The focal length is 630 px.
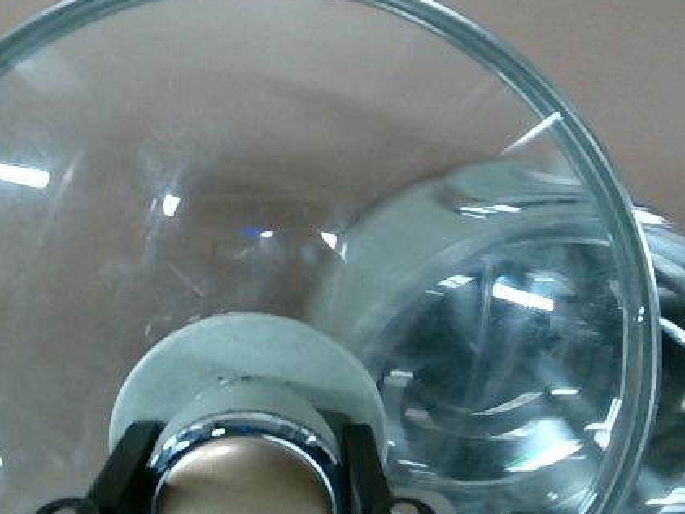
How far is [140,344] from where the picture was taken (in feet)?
1.264

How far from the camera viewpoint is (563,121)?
7.53 inches

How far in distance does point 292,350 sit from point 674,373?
29.5cm

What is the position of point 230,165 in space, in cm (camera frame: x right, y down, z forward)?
(-7.2, -5.9, 39.9)

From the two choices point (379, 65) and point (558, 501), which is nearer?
point (558, 501)

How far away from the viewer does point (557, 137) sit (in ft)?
0.640

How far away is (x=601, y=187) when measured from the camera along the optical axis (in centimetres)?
19.8

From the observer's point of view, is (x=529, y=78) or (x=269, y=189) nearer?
(x=529, y=78)

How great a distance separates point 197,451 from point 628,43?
1.331 feet

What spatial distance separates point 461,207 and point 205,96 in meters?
0.164

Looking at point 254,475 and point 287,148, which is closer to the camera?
point 254,475

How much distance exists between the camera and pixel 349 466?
143 millimetres

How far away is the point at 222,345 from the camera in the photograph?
0.517 feet

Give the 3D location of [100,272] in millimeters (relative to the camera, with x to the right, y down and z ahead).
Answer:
(-150, 10, 379)

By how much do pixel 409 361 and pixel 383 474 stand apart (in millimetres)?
208

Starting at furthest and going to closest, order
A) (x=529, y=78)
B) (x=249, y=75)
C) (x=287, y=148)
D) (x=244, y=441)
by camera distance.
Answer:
(x=287, y=148) → (x=249, y=75) → (x=529, y=78) → (x=244, y=441)

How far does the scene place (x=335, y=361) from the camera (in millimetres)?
162

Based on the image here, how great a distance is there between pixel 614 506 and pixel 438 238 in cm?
15.4

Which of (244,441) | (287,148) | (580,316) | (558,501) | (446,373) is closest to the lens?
(244,441)

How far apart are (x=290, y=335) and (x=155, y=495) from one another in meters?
0.049

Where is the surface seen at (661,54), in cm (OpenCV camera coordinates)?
(21.1, -13.5, 42.7)

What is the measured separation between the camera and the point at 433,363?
33.3 centimetres

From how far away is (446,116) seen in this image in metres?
0.400
